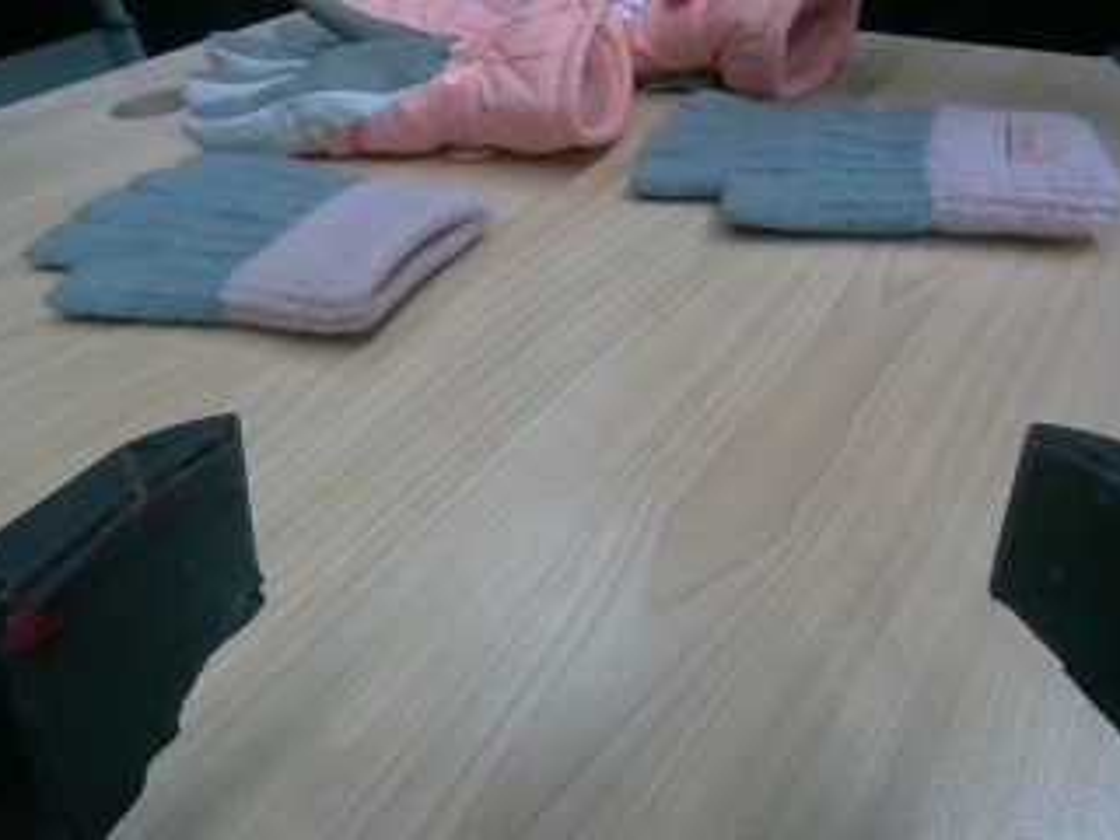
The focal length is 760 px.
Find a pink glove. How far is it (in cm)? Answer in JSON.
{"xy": [771, 43], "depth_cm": 30.1}
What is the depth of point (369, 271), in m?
0.219
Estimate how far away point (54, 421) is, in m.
0.205
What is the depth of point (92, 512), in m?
0.068
